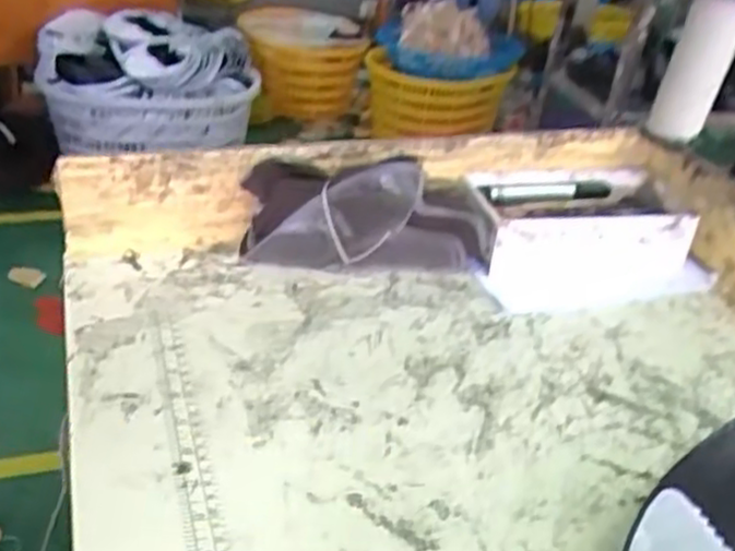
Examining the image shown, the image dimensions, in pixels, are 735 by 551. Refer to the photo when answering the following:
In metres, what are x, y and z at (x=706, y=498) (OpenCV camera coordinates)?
(0.175, 0.115, 0.411)

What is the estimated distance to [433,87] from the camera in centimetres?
238.6

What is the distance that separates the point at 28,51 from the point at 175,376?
7.799 ft

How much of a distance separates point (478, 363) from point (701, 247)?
263mm

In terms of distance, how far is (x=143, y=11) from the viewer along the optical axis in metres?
2.369

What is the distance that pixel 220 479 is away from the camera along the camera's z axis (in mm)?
448

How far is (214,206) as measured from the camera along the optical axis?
65.3cm

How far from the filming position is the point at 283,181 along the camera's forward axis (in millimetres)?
629

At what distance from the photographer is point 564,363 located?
0.567m

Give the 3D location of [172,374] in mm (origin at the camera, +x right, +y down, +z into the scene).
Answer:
(-128, 65, 522)

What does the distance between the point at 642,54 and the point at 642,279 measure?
0.756m

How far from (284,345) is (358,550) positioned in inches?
7.09

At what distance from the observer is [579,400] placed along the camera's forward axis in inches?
20.99

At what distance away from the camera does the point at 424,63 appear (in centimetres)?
244.9

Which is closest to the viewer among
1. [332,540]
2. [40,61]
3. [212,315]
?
[332,540]

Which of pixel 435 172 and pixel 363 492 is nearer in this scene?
pixel 363 492

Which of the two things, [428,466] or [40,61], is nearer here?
[428,466]

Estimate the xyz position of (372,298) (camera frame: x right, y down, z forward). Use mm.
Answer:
(4, 18, 618)

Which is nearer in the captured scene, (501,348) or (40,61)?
(501,348)

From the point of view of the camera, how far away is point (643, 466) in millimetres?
484

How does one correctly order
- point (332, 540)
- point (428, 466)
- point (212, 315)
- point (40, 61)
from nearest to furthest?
point (332, 540), point (428, 466), point (212, 315), point (40, 61)

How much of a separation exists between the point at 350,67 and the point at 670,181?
2.038 m

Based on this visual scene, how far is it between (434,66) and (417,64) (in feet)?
0.215
